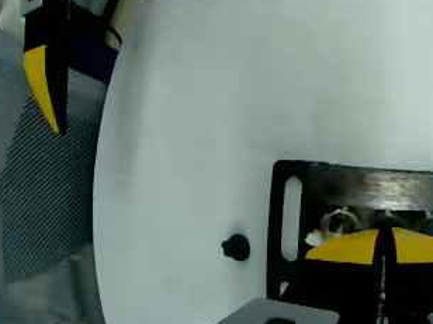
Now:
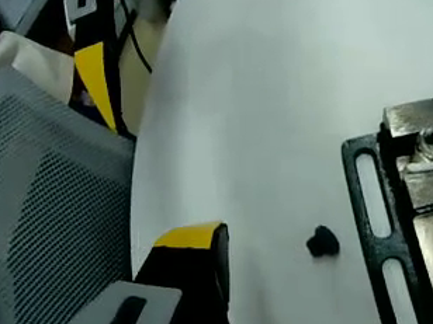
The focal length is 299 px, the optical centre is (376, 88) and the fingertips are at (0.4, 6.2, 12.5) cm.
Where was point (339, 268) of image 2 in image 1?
[244, 273]
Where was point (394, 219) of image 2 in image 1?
[300, 253]
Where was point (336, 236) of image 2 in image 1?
[250, 246]
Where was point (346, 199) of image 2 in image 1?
[265, 217]
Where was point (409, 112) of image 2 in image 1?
[335, 180]
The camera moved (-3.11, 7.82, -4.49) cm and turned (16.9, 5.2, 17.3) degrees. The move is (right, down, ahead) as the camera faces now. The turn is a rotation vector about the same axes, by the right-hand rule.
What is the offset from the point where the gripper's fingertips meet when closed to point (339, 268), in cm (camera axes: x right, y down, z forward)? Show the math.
Match in image 1: (244, 273)
Lens distortion: too large to triangulate
Depth by eye ≈ 15.2 cm
Right of the camera ≈ -2.2 cm
Down from the camera ≈ 10.6 cm
From the fingertips = (right, down, depth) − fingertips = (-2.2, 10.6, 15.2) − (0.4, 6.2, 12.5) = (-2.6, 4.4, 2.7) cm
Between the fingers? no
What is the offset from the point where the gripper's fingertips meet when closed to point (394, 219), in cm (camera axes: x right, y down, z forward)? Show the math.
Match in image 1: (300, 253)
Lens distortion: too large to triangulate
Depth by eye ≈ 16.5 cm
Right of the camera ≈ 1.0 cm
Down from the camera ≈ 7.8 cm
From the fingertips = (right, down, depth) − fingertips = (1.0, 7.8, 16.5) − (0.4, 6.2, 12.5) = (0.6, 1.6, 4.0) cm
Between the fingers? no
